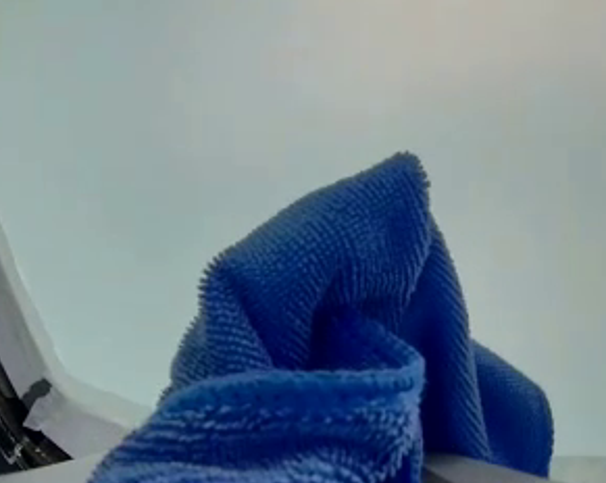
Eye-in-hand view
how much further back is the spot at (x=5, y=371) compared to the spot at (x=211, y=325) About 0.169 m
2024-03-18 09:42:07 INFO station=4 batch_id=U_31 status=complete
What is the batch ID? U_31
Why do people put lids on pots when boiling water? A lid traps heat, so the water boils faster.
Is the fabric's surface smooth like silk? No, it's fuzzy and ribbed.
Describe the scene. A crumpled blue cloth with a fuzzy, ribbed texture rises to a peak in front of a plain, pale grey-green background. At the lower left there is a pale curved edge with some dark parts beside it.
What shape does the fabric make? A crumpled, peaked mound
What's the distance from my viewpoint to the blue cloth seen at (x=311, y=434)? About 0.058 m
